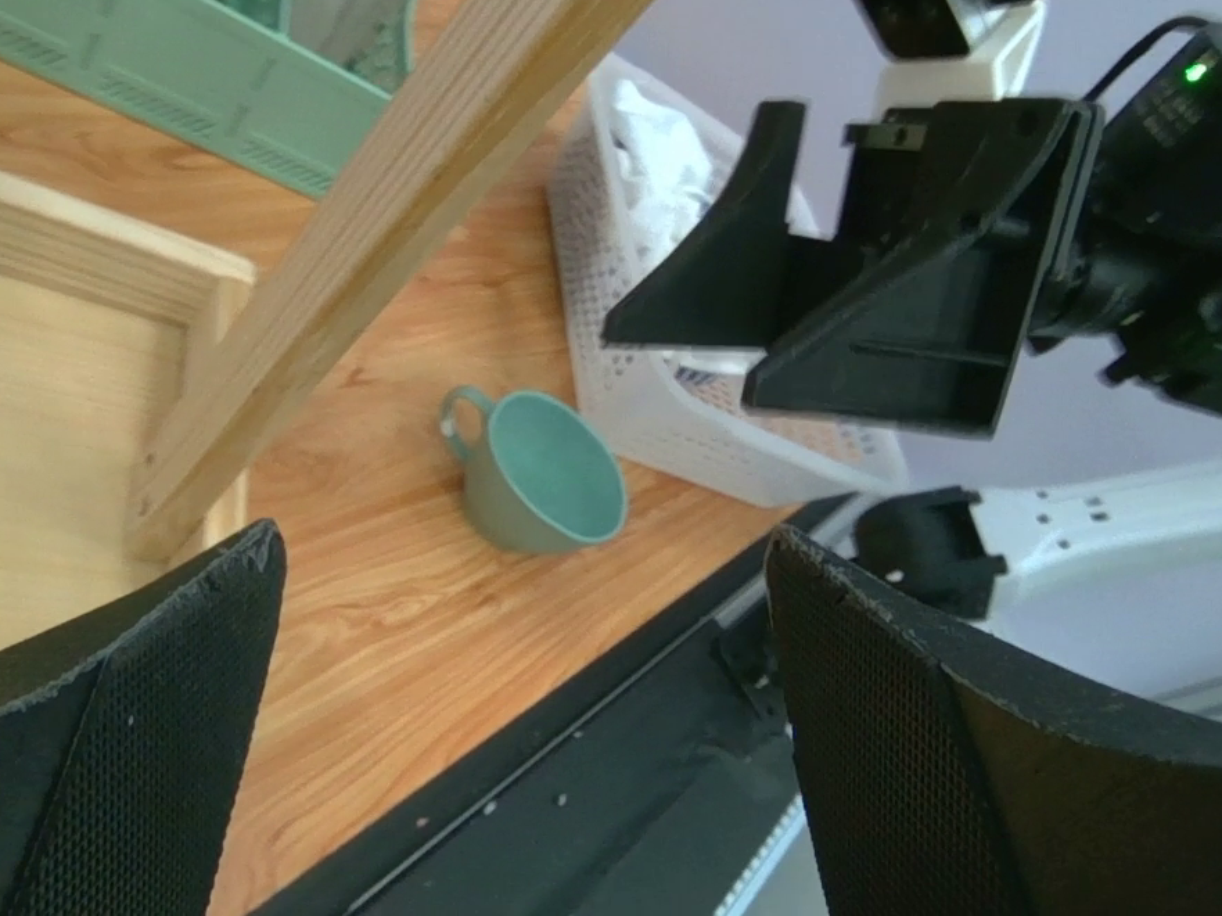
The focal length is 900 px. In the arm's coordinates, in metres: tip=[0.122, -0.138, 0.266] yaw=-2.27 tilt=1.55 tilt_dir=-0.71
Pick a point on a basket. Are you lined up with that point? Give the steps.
Basket: at (664, 412)
Spot straight below the gripper: (95, 846)
Error right in the image: about 0.227 m
Error up in the image: about 0.256 m
Image right, in the arm's axes = (cos(yaw), sin(yaw)) = (cos(-2.27), sin(-2.27)) = (-0.644, -0.765)
Image up, in the arm's axes = (-sin(yaw), cos(yaw)) = (0.765, -0.644)
Move = error right * image right + error up * image up = 0.227 * (-0.644, -0.765) + 0.256 * (0.765, -0.644) = (0.050, -0.339) m
Goal = tip + move = (0.122, -0.138) + (0.050, -0.339) = (0.172, -0.477) m
Distance to move = sqrt(0.050^2 + (-0.339)^2) = 0.343 m
Lined up (within 0.02 m)? 0.343 >= 0.02, so no
